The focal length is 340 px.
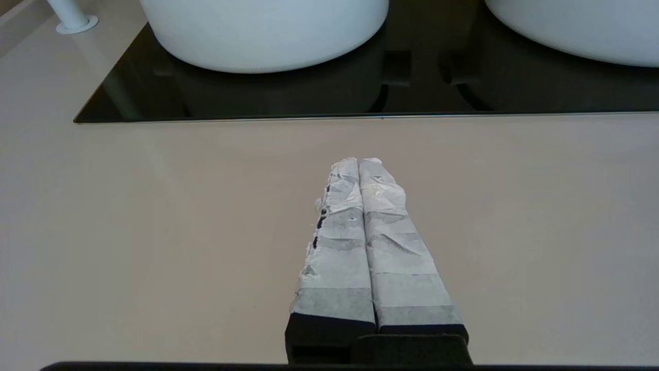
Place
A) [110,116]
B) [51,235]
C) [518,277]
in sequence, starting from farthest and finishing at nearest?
[110,116], [51,235], [518,277]

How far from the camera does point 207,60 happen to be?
379mm

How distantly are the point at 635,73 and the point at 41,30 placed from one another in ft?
2.574

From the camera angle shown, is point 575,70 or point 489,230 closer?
point 489,230

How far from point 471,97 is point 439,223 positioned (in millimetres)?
163

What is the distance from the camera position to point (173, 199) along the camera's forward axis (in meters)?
0.286

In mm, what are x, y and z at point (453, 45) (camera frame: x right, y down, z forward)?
(150, -176, 408)

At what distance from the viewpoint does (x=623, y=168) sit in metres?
0.287

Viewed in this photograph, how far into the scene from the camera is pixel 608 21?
1.118 feet

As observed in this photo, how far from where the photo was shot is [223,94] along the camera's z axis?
370 mm

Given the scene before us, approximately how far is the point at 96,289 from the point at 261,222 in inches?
4.98

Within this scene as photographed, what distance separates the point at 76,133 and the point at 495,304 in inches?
16.38

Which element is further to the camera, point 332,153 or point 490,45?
point 490,45

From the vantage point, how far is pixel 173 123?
34.6 cm

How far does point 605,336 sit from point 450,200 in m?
0.128

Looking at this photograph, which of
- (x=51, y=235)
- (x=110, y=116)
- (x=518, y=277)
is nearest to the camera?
(x=518, y=277)

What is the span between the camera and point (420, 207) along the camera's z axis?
0.879ft

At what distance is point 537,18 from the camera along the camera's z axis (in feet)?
1.223

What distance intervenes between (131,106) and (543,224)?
1.362 ft

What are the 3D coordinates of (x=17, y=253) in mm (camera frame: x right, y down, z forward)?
(-247, 51, 261)

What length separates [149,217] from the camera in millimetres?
276

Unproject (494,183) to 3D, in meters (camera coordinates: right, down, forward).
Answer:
(0.138, -0.005, 0.281)

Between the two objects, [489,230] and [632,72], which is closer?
[489,230]
